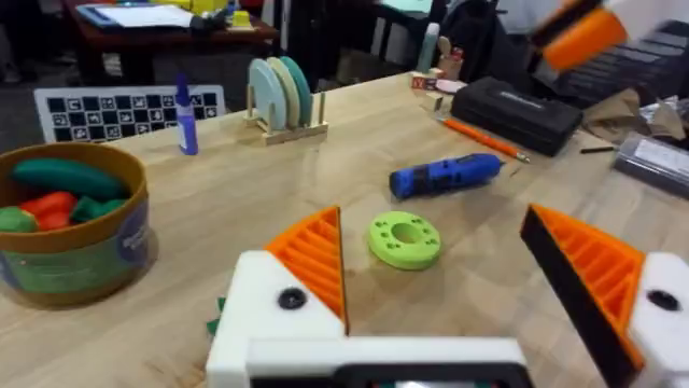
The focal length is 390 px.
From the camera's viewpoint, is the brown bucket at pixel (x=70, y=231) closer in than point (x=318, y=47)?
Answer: yes
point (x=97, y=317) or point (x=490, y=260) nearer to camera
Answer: point (x=97, y=317)
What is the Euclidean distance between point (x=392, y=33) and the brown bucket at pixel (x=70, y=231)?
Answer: 326.5 centimeters
